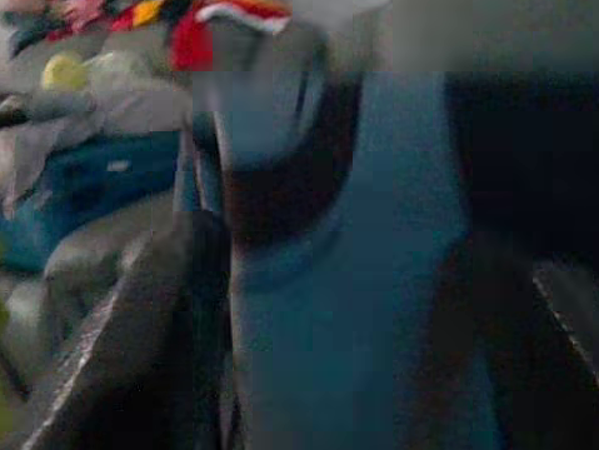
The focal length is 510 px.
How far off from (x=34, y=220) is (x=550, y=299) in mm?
1066

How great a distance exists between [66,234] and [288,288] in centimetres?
99.8

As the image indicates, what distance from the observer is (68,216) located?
3.263ft

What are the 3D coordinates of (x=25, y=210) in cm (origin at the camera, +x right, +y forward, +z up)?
(-52.6, 99.2, 2.8)

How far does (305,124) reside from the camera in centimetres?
10.9

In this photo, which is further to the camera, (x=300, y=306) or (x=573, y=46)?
(x=573, y=46)

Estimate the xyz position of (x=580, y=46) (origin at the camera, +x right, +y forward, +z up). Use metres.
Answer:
(0.489, 0.854, 0.310)

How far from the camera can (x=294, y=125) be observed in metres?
0.109

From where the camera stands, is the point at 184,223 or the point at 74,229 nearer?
the point at 184,223

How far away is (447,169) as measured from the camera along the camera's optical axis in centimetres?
11.0

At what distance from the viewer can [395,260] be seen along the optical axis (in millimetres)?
102

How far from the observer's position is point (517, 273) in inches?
3.01

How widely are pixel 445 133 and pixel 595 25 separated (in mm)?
938

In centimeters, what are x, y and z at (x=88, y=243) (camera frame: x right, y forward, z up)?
(-37.3, 91.0, -3.2)

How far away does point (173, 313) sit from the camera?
0.066 metres

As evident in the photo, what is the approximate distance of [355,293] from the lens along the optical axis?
0.335ft

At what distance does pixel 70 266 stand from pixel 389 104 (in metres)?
0.879

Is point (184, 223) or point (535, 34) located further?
point (535, 34)

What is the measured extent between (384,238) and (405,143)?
22mm

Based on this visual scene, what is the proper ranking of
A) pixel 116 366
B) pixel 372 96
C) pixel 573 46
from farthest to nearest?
pixel 573 46 → pixel 372 96 → pixel 116 366

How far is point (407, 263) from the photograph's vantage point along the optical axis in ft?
0.337

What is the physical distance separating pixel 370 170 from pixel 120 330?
2.52 inches

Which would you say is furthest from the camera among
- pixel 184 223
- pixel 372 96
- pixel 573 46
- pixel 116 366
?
pixel 573 46
